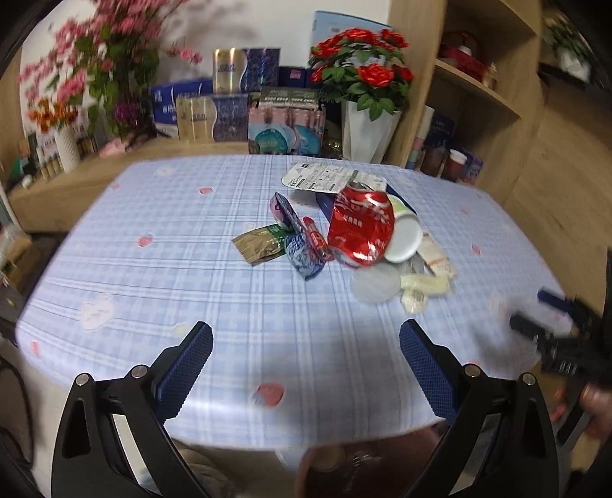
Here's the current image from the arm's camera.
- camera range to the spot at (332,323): 257 millimeters
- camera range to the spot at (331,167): 414 millimeters
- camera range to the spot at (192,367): 83 millimeters
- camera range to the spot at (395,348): 240 millimeters
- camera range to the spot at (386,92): 457 millimeters
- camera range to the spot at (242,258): 310 millimeters
